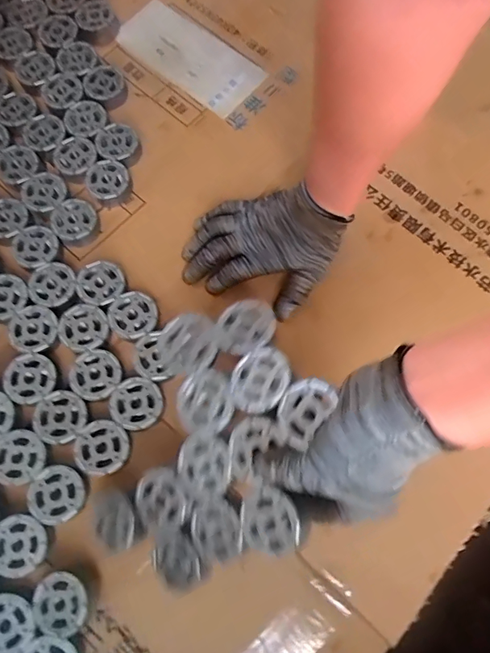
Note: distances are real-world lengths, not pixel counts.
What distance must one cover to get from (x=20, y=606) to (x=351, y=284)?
1.496ft

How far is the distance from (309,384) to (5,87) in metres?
0.546

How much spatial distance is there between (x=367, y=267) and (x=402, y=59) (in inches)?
10.76

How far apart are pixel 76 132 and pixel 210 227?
220 mm

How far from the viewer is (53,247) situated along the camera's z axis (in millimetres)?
520

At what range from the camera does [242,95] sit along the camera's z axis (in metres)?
0.599

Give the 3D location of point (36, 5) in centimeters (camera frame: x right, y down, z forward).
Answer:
(-27.7, -42.6, 61.2)

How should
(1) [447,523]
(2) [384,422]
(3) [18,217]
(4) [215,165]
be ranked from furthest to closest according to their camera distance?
(4) [215,165] > (3) [18,217] > (1) [447,523] > (2) [384,422]

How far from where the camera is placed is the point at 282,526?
1.137 ft

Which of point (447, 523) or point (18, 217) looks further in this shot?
point (18, 217)

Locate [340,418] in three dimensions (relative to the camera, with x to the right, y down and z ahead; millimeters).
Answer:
(62, 60, 300)

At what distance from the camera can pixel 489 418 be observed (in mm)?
262

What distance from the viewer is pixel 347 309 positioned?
53.0cm

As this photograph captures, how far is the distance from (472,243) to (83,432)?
47.8 cm

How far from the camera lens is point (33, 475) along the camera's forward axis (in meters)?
0.442

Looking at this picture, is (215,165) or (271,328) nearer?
(271,328)

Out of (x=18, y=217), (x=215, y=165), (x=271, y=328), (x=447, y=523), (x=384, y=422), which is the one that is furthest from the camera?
(x=215, y=165)

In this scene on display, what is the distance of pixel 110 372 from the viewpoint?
474 mm

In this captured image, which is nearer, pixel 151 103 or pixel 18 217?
pixel 18 217

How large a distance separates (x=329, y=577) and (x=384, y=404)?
249mm

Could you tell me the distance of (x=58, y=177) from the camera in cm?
54.8

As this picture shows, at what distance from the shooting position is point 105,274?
20.05 inches

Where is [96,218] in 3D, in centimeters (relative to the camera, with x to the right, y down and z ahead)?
(-16.9, -12.2, 52.4)
